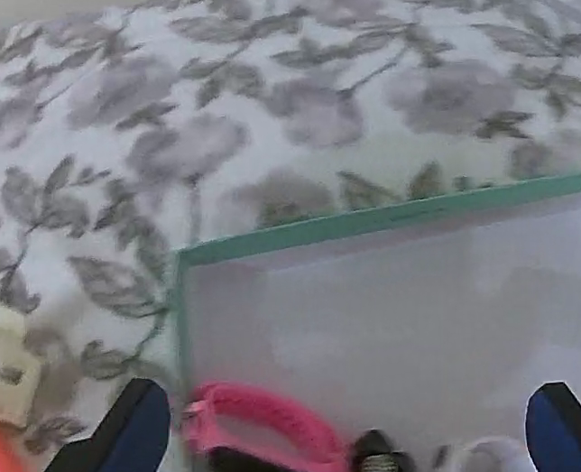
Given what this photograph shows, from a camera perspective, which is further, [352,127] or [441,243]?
[352,127]

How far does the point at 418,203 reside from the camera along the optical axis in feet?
0.807

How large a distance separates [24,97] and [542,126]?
1.146 feet

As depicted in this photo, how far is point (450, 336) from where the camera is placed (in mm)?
240

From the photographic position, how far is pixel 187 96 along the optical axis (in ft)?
1.110

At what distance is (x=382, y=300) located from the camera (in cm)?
25.3

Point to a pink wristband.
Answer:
(270,439)

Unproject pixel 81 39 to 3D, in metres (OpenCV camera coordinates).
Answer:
(-0.163, -0.149, 0.388)

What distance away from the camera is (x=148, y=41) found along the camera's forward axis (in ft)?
1.226

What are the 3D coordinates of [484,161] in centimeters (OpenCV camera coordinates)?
(10.5, -4.1, 29.0)

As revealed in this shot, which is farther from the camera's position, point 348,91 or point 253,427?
point 348,91

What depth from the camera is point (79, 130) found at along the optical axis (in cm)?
33.6

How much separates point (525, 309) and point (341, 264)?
0.295 feet

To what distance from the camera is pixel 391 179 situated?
29.0cm

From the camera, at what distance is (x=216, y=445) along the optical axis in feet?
0.604

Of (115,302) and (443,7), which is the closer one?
(115,302)

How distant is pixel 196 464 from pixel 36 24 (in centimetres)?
37.6

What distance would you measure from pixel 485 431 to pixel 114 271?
198 millimetres

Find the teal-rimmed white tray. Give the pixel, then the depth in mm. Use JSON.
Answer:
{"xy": [424, 213], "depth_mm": 251}
